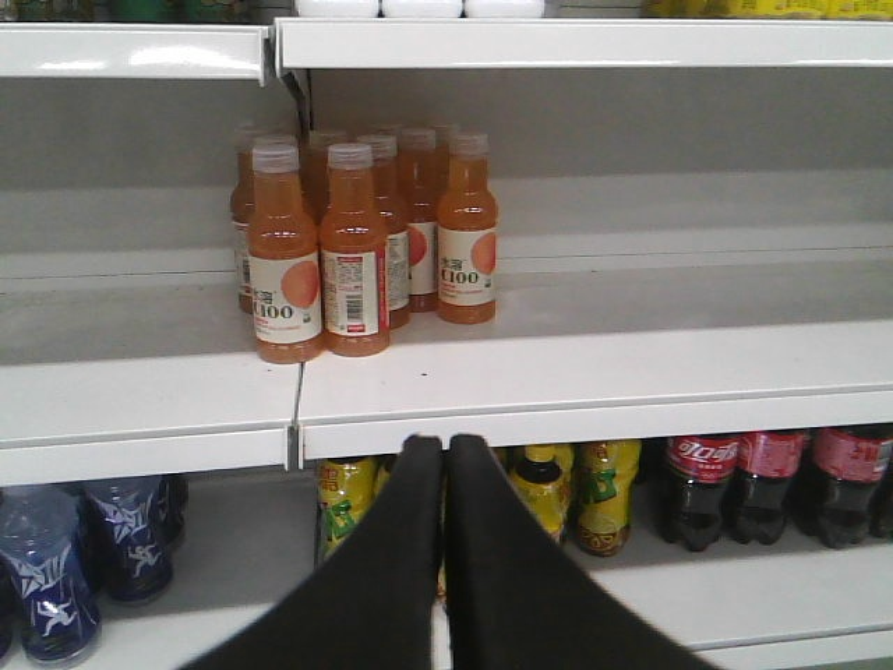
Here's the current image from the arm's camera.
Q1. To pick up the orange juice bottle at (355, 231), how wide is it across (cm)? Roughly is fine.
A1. Approx. 6 cm

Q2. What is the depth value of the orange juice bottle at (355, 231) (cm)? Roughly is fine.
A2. Approx. 63 cm

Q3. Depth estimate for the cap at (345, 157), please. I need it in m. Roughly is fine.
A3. Approx. 0.61 m

